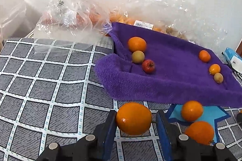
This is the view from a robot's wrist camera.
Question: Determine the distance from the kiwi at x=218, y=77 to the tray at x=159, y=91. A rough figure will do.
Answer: As the crow flies, the kiwi at x=218, y=77 to the tray at x=159, y=91 is 21 cm.

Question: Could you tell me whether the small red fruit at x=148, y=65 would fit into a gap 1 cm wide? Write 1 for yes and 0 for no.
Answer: 0

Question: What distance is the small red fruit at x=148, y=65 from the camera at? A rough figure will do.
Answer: Seen from the camera, the small red fruit at x=148, y=65 lies at a depth of 21 cm.

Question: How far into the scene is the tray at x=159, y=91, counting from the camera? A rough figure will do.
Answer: The range from the camera to the tray at x=159, y=91 is 17 cm.

